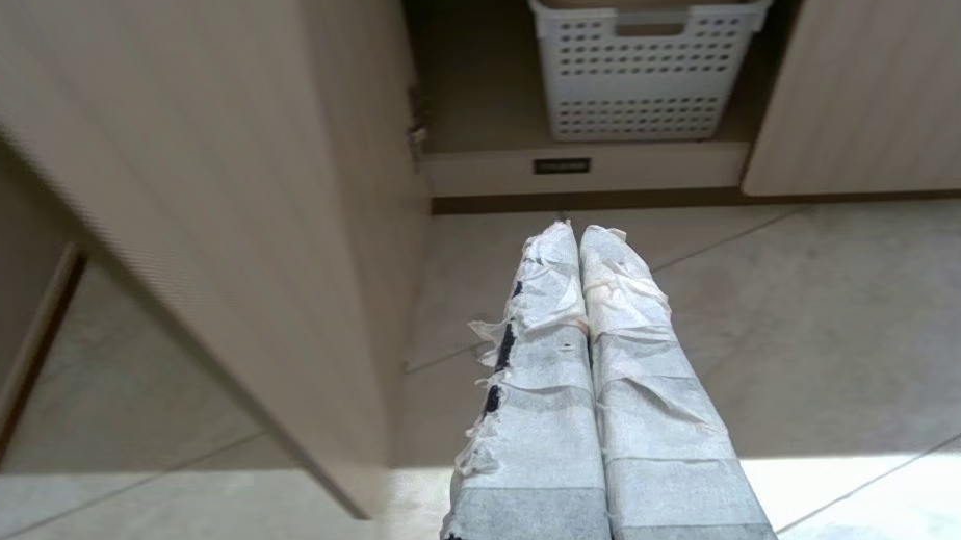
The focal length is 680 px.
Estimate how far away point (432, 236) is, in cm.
91.9
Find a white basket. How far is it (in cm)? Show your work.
Position in the image: (638, 86)
Opposite edges: (542, 60), (763, 23)
Size in the image = √((763 − 542)² + (60 − 23)²) = 224 px
Real size ≈ 24.5 cm
Depth = focal length × real size ÷ size in the image = 680 × 24.5 ÷ 224 = 74.4 cm
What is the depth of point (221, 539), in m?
0.710
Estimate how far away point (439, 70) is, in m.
0.984
